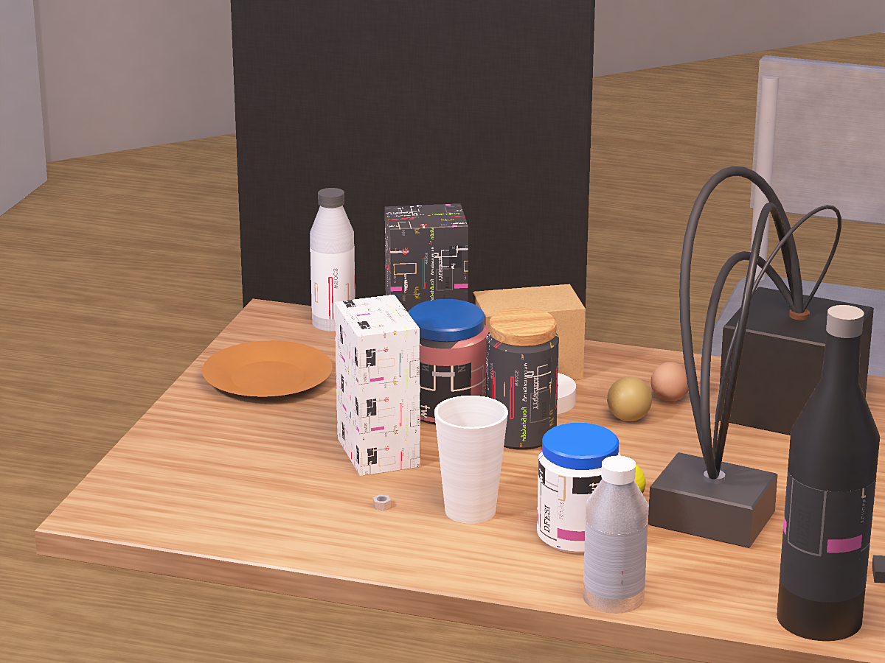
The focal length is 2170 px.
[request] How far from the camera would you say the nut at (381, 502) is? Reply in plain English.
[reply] It's roughly 2.12 m from the lens.
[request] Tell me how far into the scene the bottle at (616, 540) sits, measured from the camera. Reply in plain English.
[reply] The bottle at (616, 540) sits about 1.92 m away.
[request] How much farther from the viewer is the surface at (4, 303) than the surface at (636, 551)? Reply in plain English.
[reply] The surface at (4, 303) sits 2.81 m further back.
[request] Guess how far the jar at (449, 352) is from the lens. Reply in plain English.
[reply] Depth: 2.25 m.
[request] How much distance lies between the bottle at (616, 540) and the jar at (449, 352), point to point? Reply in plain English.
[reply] Roughly 0.39 m in a straight line.
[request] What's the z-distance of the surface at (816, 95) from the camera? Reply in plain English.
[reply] I'd estimate 3.55 m.
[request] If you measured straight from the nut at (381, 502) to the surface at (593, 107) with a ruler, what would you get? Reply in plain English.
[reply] Close to 3.95 m.
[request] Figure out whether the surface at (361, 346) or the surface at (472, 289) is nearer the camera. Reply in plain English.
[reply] The closer one is the surface at (361, 346).
